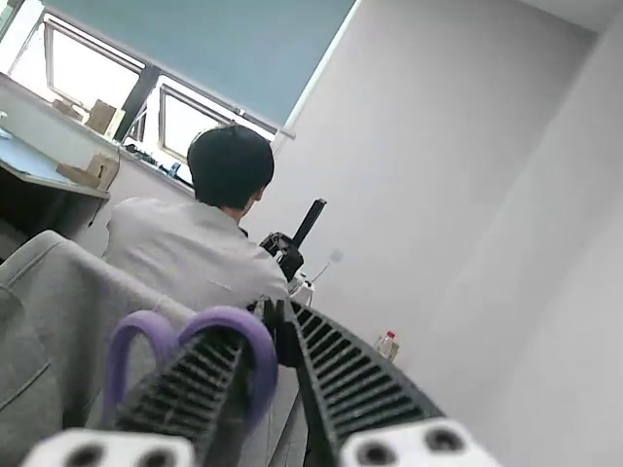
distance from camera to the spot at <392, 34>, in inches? About 83.7 inches
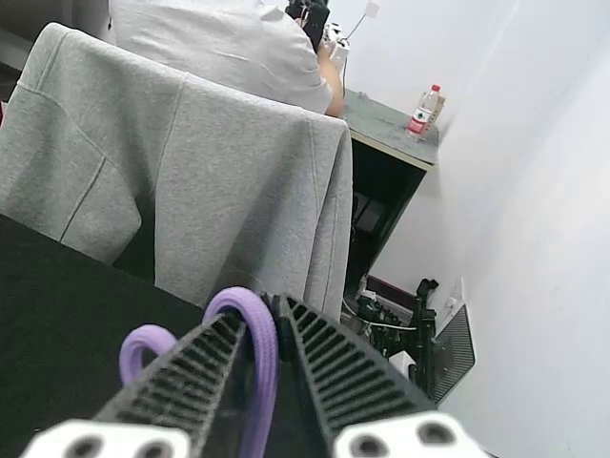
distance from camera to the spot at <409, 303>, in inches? About 77.0 inches
